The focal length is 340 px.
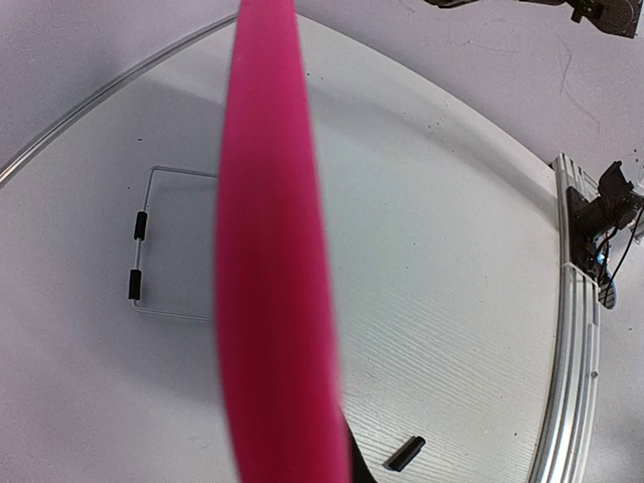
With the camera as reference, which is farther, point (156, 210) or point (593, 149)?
point (593, 149)

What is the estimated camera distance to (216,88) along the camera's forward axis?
0.442 m

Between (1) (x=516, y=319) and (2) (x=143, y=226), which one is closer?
(2) (x=143, y=226)

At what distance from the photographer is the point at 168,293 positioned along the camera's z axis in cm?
29.2

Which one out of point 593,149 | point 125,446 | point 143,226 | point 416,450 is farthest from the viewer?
point 593,149

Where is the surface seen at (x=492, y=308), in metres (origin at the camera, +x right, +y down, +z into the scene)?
(0.221, 0.090, 0.377)

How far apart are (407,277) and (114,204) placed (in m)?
0.326

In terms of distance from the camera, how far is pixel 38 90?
1.002 feet

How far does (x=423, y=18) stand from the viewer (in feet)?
1.788

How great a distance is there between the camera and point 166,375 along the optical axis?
10.09 inches

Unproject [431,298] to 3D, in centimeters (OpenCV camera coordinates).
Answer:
(13.1, 7.0, 36.2)

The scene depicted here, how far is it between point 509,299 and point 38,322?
1.746 feet

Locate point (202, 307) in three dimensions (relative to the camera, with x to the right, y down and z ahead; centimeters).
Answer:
(-10.0, 6.5, 29.5)

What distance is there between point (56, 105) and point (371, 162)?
437 millimetres

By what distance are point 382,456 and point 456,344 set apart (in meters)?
0.146

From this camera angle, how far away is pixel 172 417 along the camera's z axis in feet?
0.789

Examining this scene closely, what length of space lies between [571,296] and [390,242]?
1.050 ft

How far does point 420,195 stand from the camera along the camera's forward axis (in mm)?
435

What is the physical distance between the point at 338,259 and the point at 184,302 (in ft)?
0.527

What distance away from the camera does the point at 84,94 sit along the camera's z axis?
1.254 ft

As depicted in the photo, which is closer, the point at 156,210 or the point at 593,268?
the point at 156,210

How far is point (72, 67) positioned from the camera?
1.113 feet

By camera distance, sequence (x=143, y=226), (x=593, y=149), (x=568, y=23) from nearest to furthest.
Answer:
(x=143, y=226), (x=568, y=23), (x=593, y=149)
